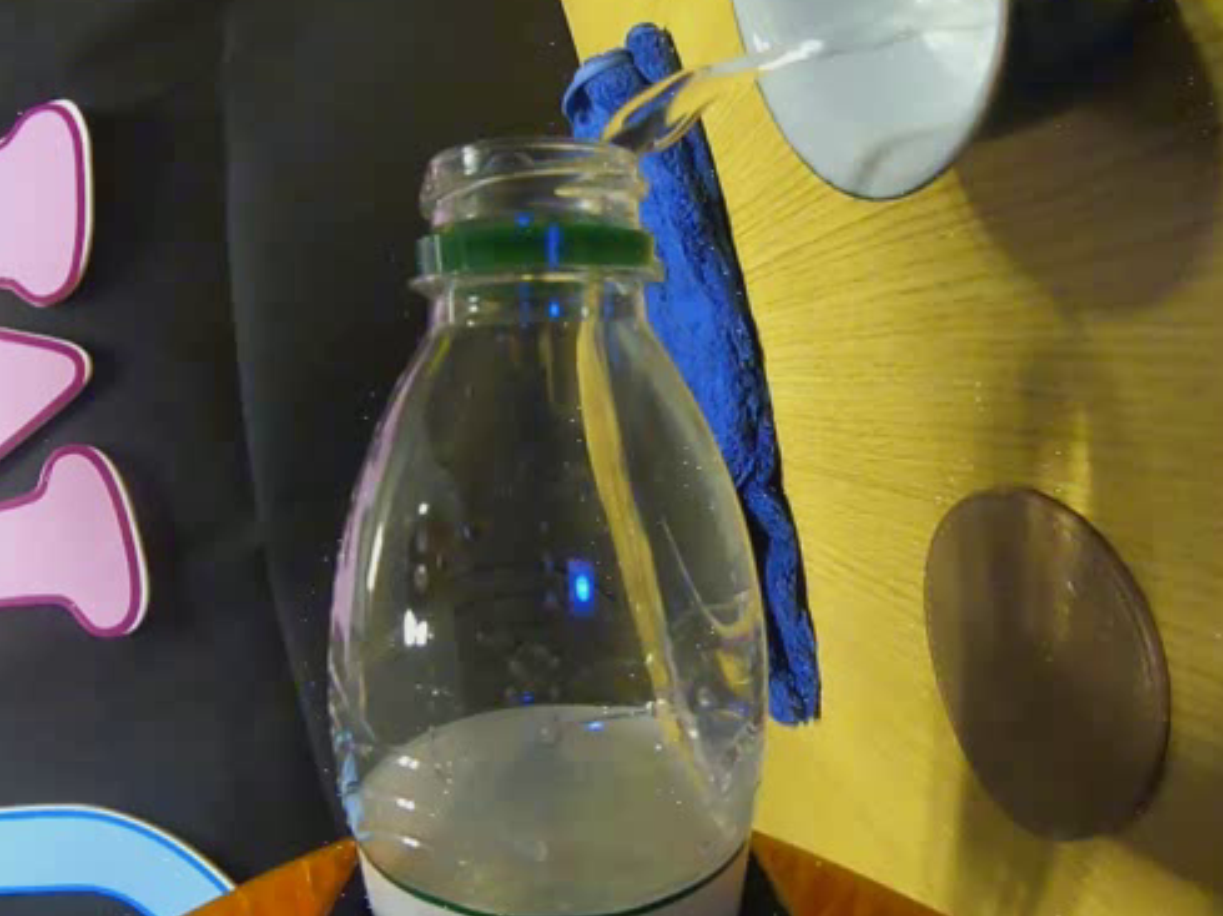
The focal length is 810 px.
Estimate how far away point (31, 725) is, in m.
0.388
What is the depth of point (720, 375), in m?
0.319
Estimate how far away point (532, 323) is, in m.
0.094
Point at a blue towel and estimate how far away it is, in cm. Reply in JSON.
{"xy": [705, 278], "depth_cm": 31.2}
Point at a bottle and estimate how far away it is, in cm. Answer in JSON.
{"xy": [550, 615], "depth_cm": 9.1}
